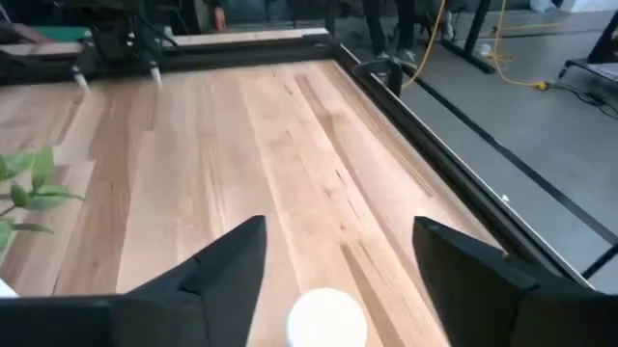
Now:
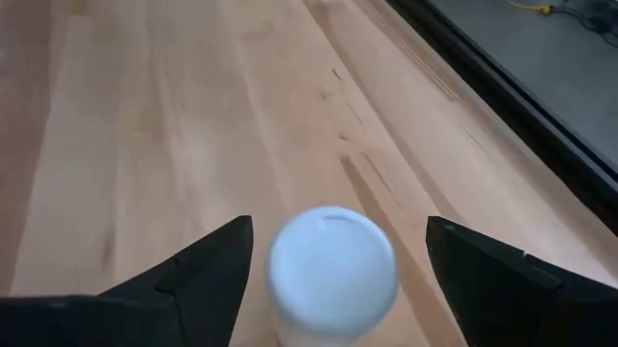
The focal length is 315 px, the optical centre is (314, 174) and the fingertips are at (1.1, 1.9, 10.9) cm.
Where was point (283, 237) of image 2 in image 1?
[295, 306]
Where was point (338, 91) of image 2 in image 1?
[340, 188]
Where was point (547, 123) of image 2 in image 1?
[505, 219]
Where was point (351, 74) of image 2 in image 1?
[350, 174]
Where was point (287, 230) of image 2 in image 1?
[298, 302]
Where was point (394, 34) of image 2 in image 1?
[385, 139]
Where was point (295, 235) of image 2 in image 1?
[304, 304]
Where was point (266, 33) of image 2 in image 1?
[285, 140]
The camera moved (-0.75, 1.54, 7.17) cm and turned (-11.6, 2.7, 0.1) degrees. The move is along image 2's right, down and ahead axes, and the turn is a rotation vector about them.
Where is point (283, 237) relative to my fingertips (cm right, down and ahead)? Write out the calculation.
Same point in image 1: (295, 306)
Lens distortion: small
With the camera's turn undone = (295, 306) rotated by (11.6, -2.7, -0.1) degrees = (282, 236)
Parallax in x = 282 - 283 = -1 px, too small to triangulate
Depth by eye ≈ 9.1 cm
Right of the camera = (x - centre x) × depth / focal length = (283 - 314) × 9.1 / 315 = -0.9 cm
Down from the camera = (y - centre y) × depth / focal length = (237 - 174) × 9.1 / 315 = 1.8 cm
From the fingertips = (right, down, depth) - fingertips = (-0.9, 1.8, 9.1) - (1.1, 1.9, 10.9) = (-2.0, -0.1, -1.8) cm
Would closing now pinch that exact spot? yes
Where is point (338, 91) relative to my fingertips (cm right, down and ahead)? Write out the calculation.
Same point in image 1: (340, 188)
Lens distortion: small
With the camera's turn undone = (340, 188) rotated by (11.6, -2.7, -0.1) degrees = (325, 124)
Parallax in y = 124 - 91 = 33 px
Pixels from centre = 124 - 174 = -50 px
Depth = (focal length × move down - pixels from centre × move ahead) / parallax = (315 × 1.54 - (-50) × 7.17) / 33 = (485.1 - (-358.5)) / 33 = 843.6 / 33 = 25.6 cm
Right of the camera = (x - centre x) × depth / focal length = (338 - 314) × 25.6 / 315 = 2.0 cm
Down from the camera = (y - centre y) × depth / focal length = (91 - 174) × 25.6 / 315 = -6.7 cm
From the fingertips = (right, down, depth) - fingertips = (2.0, -6.7, 25.6) - (1.1, 1.9, 10.9) = (0.9, -8.6, 14.7) cm
Would closing now pinch that exact spot? no
